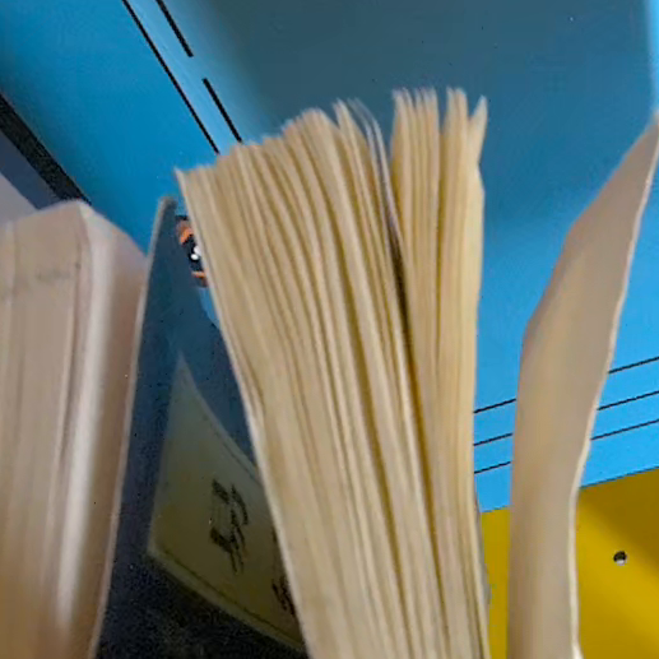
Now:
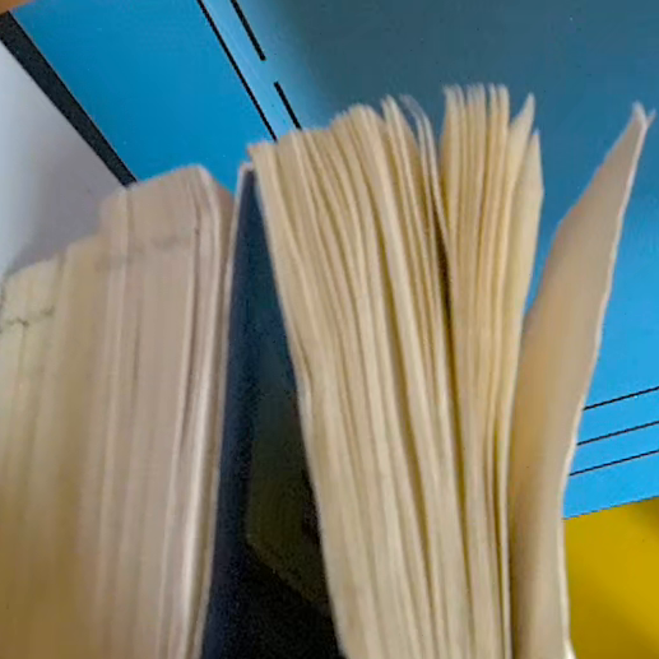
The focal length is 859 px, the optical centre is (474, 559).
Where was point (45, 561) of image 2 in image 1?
out of view
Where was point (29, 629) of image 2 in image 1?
out of view
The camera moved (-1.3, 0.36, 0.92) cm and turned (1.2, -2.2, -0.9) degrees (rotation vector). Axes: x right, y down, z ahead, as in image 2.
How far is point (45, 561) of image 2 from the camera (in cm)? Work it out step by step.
Same point in image 1: out of view, so can't triangulate
Depth by eye: about 10.5 cm
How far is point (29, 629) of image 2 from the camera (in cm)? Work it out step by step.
Same point in image 1: out of view, so can't triangulate
Depth by eye: about 10.2 cm
